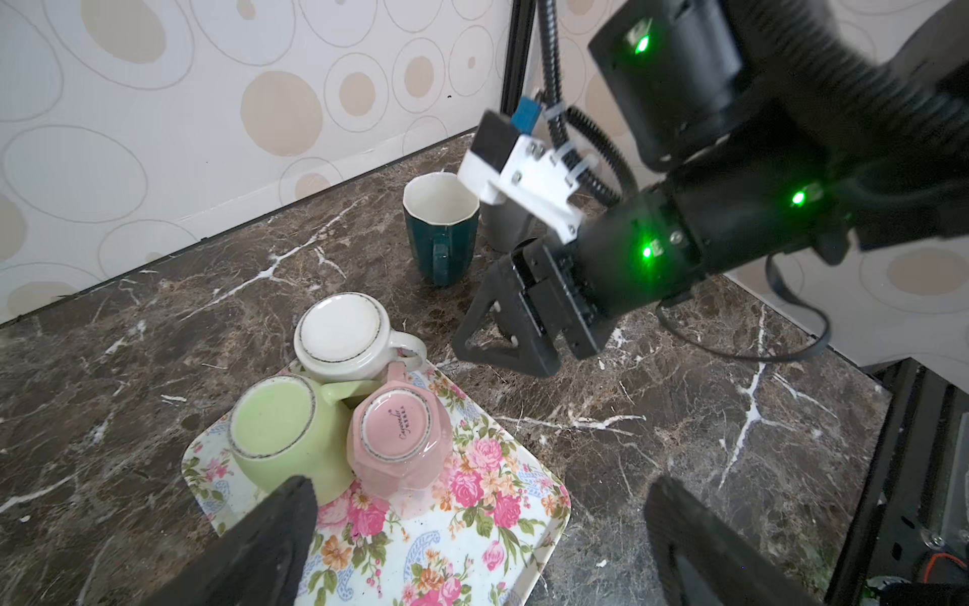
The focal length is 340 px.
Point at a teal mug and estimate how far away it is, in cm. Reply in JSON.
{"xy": [439, 200], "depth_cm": 37.7}
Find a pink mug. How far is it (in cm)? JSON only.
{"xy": [401, 438], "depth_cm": 22.8}
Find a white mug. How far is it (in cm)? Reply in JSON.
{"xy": [348, 344], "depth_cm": 29.4}
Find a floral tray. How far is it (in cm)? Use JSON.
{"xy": [466, 554], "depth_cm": 28.6}
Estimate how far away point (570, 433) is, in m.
0.351
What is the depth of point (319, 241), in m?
0.473
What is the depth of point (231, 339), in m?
0.381
